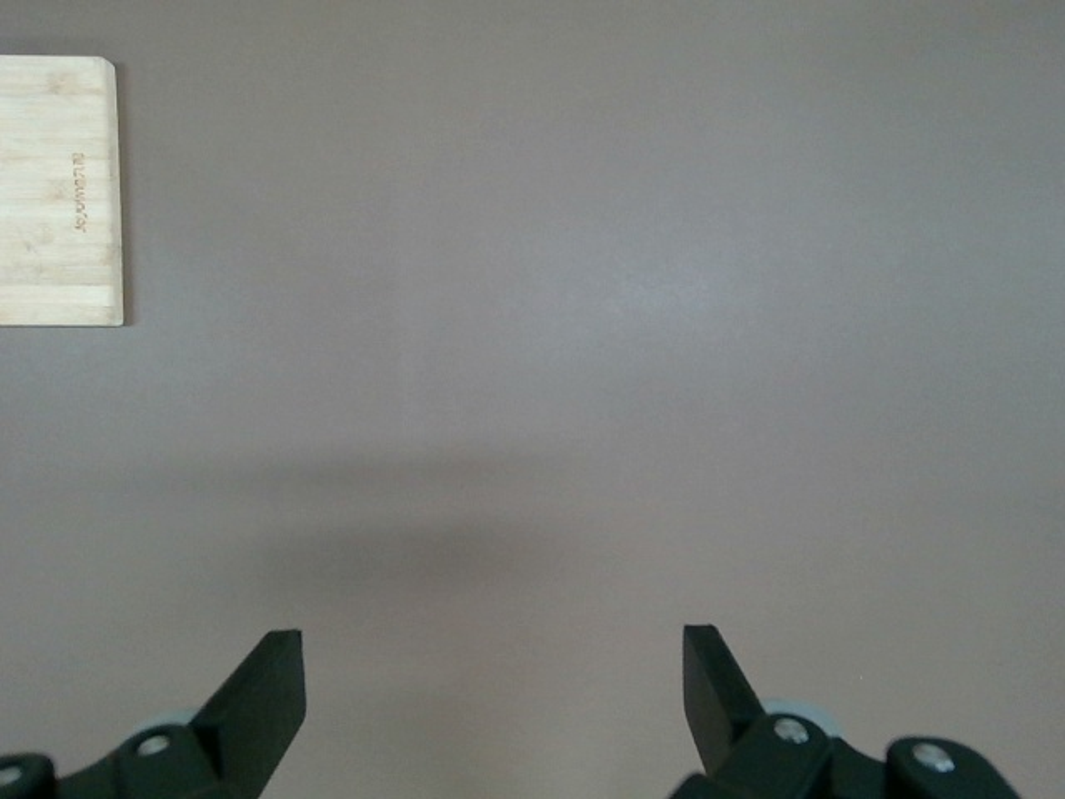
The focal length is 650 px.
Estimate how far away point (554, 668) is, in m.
0.626
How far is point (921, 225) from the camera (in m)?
0.589
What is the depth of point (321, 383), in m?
0.609
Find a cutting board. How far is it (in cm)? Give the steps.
Pixel: (60, 217)
Edge pixels: (61, 57), (61, 323)
Apparent span = 323 − 57 = 266 px
Real span ≈ 23.9 cm
Depth = focal length × real span / apparent span = 650 × 23.9 / 266 = 58.4 cm
